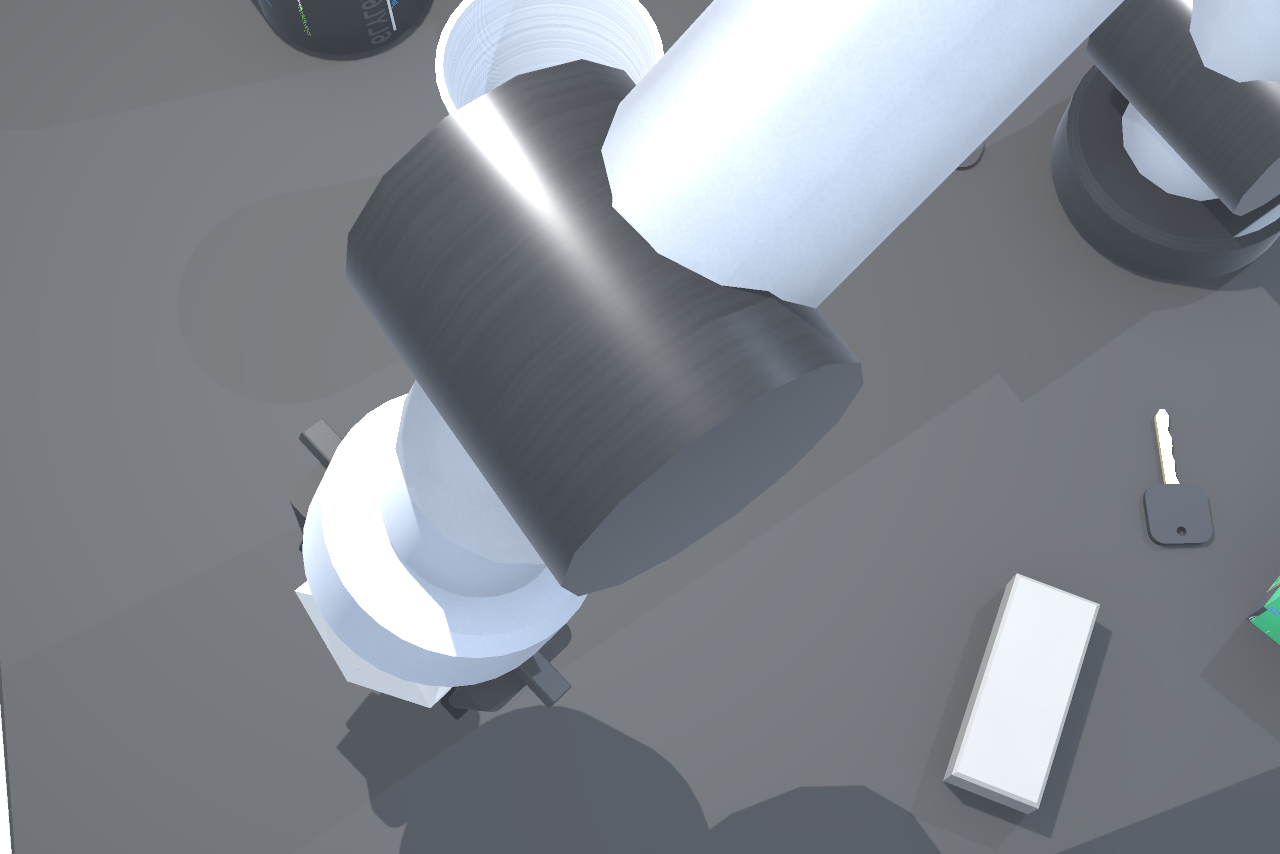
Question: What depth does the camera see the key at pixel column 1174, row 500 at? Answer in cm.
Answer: about 65 centimeters

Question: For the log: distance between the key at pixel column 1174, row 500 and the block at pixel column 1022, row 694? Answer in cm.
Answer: about 11 centimeters

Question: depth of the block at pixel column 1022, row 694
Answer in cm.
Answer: about 61 centimeters

